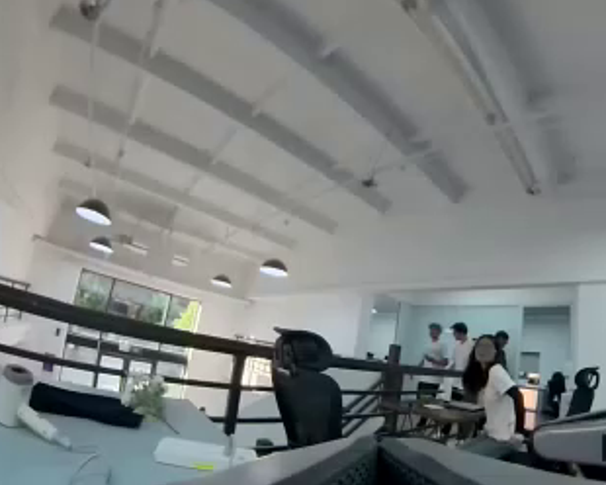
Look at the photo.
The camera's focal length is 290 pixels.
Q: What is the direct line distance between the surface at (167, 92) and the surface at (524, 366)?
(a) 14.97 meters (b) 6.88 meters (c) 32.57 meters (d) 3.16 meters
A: b
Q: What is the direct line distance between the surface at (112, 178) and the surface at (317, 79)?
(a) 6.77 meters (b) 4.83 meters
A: b
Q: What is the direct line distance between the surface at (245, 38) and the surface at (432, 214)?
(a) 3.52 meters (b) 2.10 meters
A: a
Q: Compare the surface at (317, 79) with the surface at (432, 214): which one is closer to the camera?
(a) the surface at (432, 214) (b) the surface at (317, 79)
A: b
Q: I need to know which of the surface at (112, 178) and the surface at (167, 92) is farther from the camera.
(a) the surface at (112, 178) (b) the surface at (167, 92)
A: a
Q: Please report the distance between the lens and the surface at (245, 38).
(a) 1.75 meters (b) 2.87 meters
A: b
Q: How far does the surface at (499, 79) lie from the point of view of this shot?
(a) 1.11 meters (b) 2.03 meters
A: b
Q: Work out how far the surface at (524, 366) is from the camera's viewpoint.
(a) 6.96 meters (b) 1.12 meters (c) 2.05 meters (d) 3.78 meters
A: d
